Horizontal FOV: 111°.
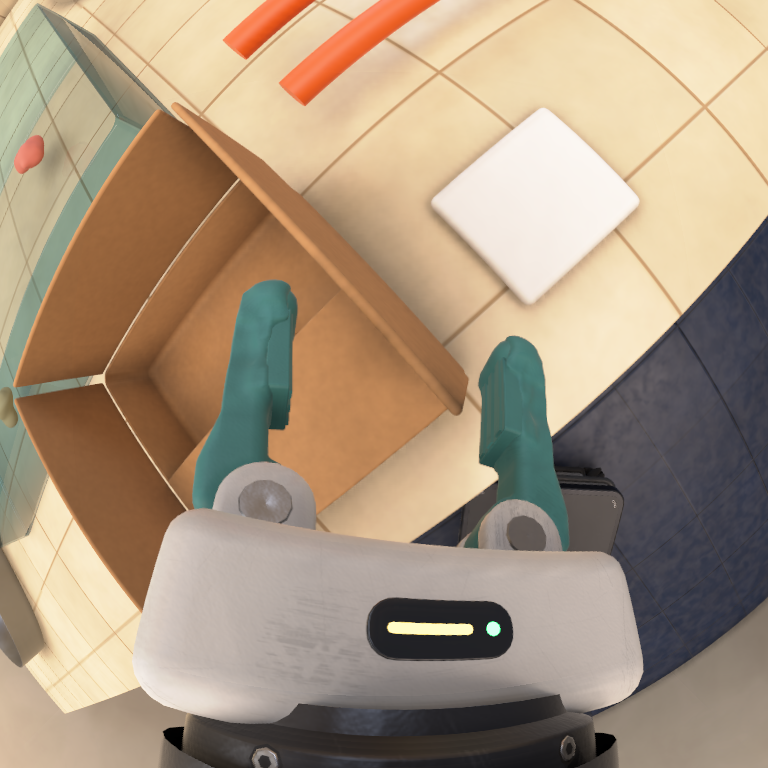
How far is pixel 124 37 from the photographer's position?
310 millimetres

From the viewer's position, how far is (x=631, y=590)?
105.3cm

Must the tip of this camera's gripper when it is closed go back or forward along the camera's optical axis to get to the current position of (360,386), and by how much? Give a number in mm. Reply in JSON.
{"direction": "forward", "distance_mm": 100}

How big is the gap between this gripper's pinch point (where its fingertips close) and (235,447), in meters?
0.065

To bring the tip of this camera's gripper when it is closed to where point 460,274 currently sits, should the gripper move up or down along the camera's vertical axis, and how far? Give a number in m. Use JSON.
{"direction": "up", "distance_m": 0.061}

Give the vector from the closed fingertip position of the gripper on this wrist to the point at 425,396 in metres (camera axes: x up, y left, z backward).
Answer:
(-0.021, -0.019, -0.092)

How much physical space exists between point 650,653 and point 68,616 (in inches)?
72.11

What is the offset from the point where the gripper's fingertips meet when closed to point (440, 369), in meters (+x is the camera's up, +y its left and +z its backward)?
(-0.009, -0.018, -0.026)

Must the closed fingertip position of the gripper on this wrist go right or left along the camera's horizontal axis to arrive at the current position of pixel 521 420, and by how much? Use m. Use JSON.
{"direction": "right", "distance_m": 0.032}

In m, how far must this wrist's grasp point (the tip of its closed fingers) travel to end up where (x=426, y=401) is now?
0.098

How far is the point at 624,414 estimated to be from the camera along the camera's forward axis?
1.009 metres

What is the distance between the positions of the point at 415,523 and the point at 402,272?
188 mm

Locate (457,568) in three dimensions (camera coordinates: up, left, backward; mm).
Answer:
(-24, -10, -48)

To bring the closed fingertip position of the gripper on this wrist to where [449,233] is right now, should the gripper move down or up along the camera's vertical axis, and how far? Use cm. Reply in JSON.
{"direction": "up", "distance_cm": 9.0}

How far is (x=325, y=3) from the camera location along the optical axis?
0.827ft

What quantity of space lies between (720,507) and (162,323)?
5.035 feet

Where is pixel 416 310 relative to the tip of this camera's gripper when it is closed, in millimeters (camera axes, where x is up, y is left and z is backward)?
(37, -19, -151)

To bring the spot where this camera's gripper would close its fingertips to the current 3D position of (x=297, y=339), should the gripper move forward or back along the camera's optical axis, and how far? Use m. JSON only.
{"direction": "forward", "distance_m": 0.106}

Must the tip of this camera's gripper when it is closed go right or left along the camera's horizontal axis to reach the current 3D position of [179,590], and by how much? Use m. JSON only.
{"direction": "left", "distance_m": 0.027}

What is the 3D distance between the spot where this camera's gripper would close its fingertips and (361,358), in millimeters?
99
